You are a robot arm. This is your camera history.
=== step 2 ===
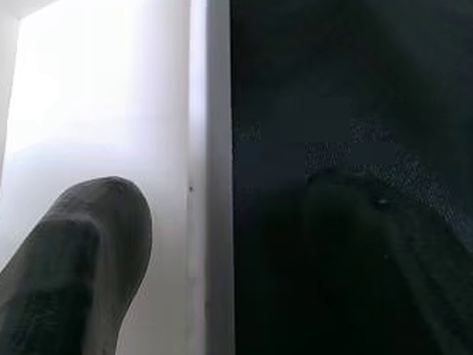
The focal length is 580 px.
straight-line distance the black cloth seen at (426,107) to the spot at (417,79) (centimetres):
0.7
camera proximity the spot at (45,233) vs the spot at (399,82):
spot at (45,233)
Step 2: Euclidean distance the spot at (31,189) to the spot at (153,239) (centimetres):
4.0
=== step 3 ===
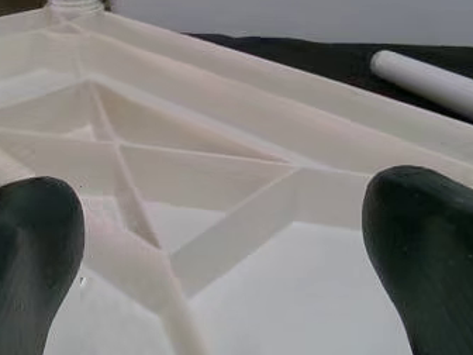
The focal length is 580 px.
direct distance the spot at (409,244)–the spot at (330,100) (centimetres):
27.1
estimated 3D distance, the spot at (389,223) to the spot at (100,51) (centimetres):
38.8
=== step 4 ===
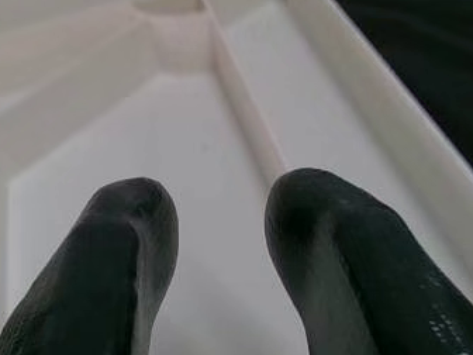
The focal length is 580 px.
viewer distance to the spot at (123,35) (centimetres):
23.5
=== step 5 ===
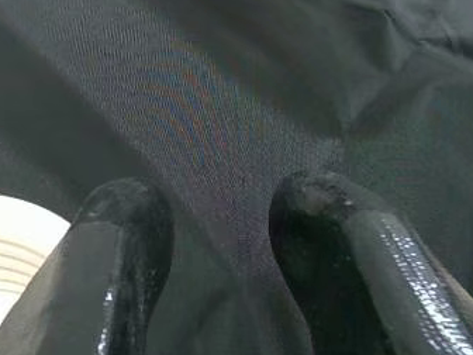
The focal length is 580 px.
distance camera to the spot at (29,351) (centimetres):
5.7
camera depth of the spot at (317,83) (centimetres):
19.3
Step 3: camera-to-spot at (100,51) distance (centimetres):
44.6
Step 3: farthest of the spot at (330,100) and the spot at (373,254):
spot at (330,100)
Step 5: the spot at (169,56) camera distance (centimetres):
18.0
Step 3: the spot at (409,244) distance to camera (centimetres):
9.0
